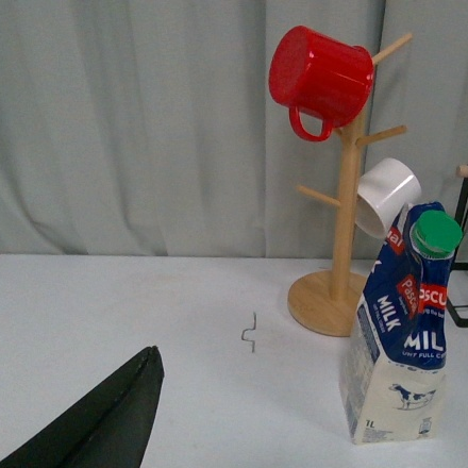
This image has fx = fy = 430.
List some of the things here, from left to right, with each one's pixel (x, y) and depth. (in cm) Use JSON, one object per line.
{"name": "red mug", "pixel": [313, 72], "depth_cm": 34.5}
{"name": "wooden mug tree", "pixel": [324, 302], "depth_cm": 52.7}
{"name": "white cup", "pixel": [389, 185], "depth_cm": 46.8}
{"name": "blue and white milk carton", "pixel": [393, 375], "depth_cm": 31.4}

